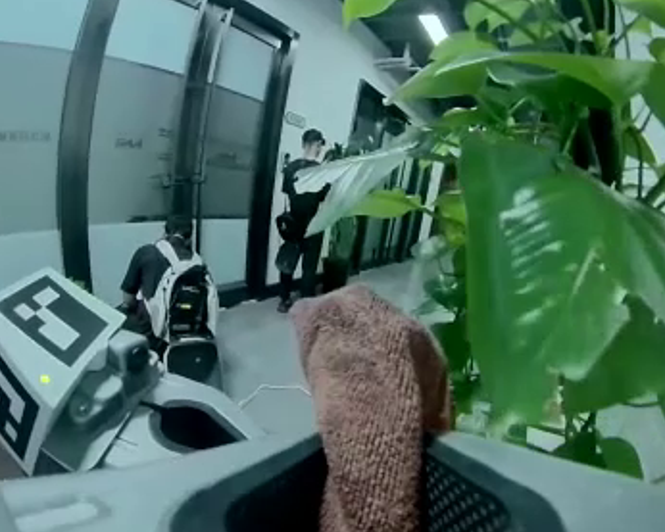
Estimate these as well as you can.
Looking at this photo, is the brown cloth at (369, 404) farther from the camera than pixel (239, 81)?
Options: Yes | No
No
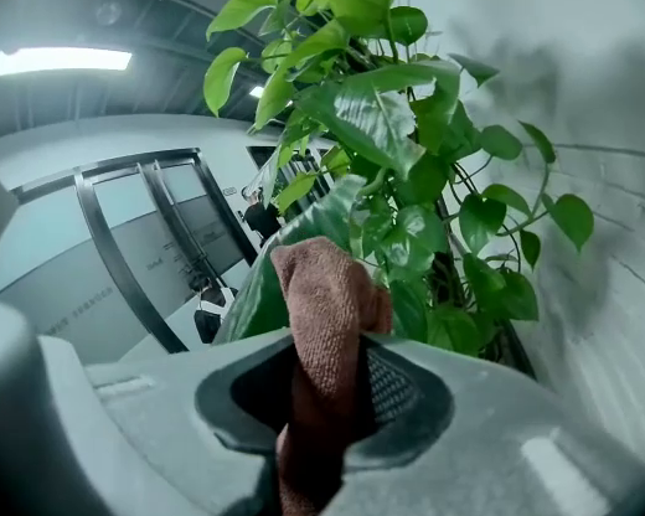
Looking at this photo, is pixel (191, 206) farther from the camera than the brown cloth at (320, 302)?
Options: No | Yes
Yes
